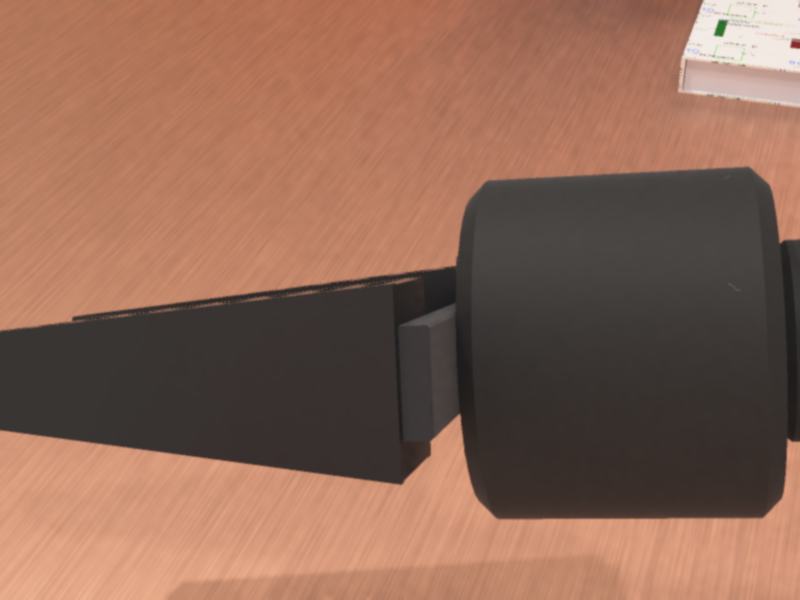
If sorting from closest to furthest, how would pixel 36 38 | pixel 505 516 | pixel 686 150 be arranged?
pixel 505 516
pixel 686 150
pixel 36 38

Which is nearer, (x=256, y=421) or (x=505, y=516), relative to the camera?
(x=256, y=421)

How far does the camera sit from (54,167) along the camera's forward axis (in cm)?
59.8

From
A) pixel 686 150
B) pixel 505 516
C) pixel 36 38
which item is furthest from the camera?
pixel 36 38

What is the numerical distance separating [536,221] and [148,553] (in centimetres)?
18.2

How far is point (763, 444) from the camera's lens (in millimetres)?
257

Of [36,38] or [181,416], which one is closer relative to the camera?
[181,416]

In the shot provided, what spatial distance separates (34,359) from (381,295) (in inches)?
3.14

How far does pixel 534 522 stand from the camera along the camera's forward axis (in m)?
0.405

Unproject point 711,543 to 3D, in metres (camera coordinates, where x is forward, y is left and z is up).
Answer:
(0.398, -0.092, -0.072)

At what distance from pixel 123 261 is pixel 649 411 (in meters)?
0.316

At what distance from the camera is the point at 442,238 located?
21.49 inches

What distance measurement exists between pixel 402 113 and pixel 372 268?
14.1 centimetres

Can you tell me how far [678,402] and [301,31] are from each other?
1.684 ft

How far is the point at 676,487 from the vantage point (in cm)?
26.8

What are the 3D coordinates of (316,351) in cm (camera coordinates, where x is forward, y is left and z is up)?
(24.5, 1.5, -0.9)

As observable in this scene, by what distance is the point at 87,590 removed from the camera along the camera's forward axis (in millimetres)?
381

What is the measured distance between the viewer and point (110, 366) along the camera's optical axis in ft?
0.869

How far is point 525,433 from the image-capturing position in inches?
10.41

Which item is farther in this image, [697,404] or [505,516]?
[505,516]

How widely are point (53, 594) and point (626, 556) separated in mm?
164

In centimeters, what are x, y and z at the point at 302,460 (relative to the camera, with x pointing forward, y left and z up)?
(24.8, 1.8, -2.9)

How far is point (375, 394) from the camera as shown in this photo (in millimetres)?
240
